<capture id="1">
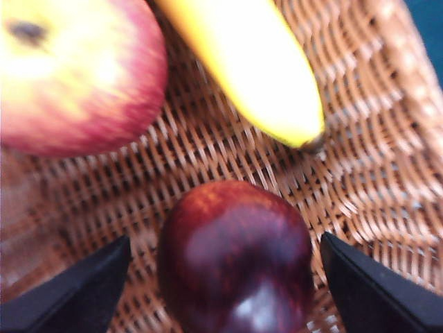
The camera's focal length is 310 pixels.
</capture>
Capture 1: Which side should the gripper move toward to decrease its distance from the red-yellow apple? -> left
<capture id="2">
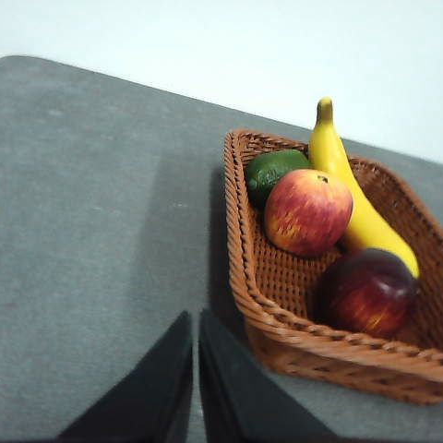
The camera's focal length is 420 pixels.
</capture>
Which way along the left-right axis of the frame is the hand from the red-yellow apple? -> left
